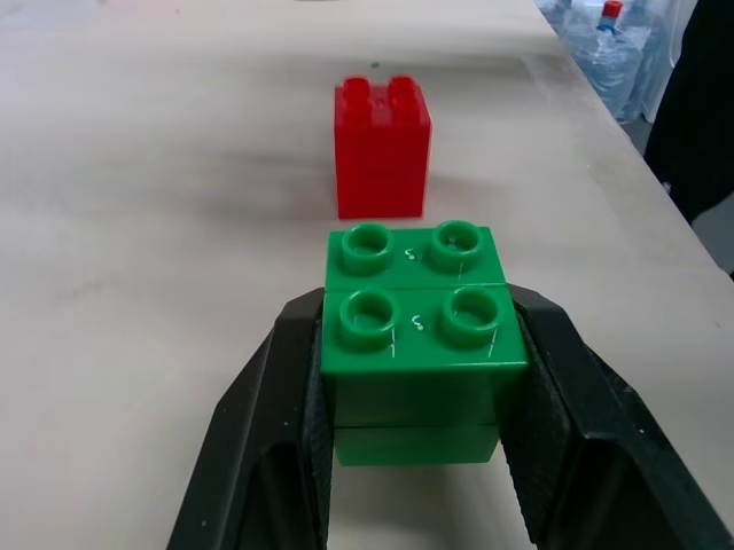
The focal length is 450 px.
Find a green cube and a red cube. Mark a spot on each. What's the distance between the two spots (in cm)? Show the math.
Green cube: at (418, 334), depth ≈ 7.4 cm
Red cube: at (383, 146), depth ≈ 14.5 cm
Difference across the image ≈ 5.2 cm
Depth difference = 14.5 − 7.4 = 7.1 cm
Total distance = √(difference across the image² + depth difference²) = √(5.2² + 7.1²) = 8.8 cm
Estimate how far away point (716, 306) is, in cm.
13.7
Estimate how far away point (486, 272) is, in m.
0.084
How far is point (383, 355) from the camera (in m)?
0.071
